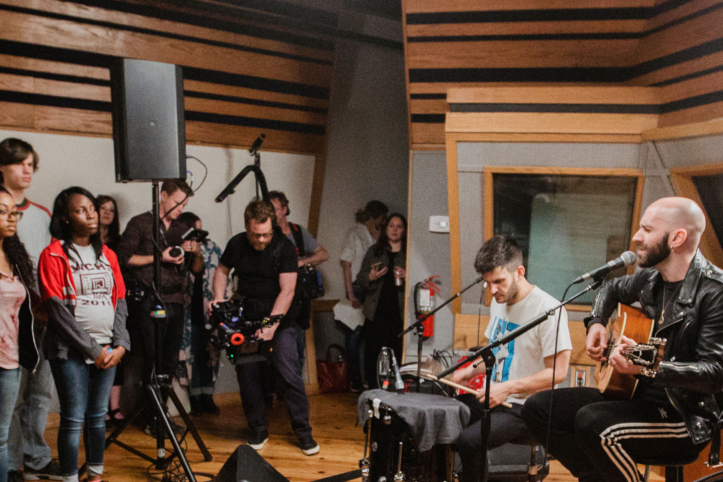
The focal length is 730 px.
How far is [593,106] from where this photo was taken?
17.0 feet

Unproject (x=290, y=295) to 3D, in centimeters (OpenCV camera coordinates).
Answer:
(-49, 40, 507)

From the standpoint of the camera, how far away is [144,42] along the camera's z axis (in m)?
6.02

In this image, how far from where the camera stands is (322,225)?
7525mm

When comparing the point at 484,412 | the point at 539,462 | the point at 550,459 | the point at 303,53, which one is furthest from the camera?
the point at 303,53

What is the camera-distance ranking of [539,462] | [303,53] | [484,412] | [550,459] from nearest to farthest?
1. [484,412]
2. [539,462]
3. [550,459]
4. [303,53]

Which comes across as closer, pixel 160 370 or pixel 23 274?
pixel 23 274

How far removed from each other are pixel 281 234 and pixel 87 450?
2001 millimetres

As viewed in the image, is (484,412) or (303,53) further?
(303,53)

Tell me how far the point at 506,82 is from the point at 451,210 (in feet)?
3.35

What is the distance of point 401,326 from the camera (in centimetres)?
645

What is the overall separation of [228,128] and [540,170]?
9.66 feet

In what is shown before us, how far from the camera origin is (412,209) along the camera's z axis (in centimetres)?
610

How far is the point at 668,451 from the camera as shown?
2.86 metres

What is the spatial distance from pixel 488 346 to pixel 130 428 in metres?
3.79

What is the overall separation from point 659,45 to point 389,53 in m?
3.12

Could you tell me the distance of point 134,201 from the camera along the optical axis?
6.33 m

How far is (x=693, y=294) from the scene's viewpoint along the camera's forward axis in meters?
2.94

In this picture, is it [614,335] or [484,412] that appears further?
[614,335]

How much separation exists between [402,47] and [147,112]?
12.7ft

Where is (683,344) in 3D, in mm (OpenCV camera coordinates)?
(1309, 432, 2936)

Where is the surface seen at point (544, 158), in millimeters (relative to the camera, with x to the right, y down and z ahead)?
(1262, -533, 5205)

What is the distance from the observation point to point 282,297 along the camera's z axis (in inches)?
199
